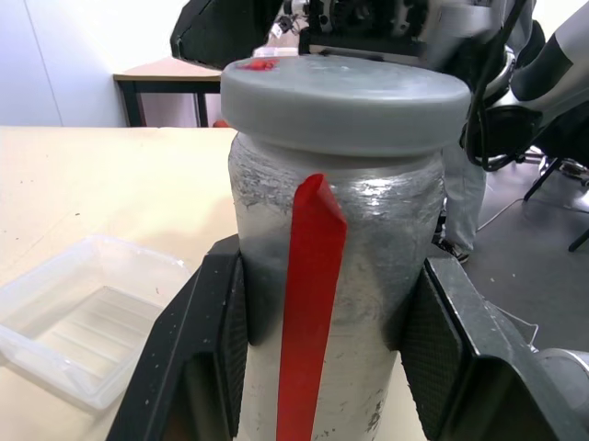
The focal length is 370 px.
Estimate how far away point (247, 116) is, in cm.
6.3
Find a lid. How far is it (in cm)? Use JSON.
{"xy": [314, 103], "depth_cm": 5.7}
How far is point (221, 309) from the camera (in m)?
0.065
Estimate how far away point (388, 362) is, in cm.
8.6
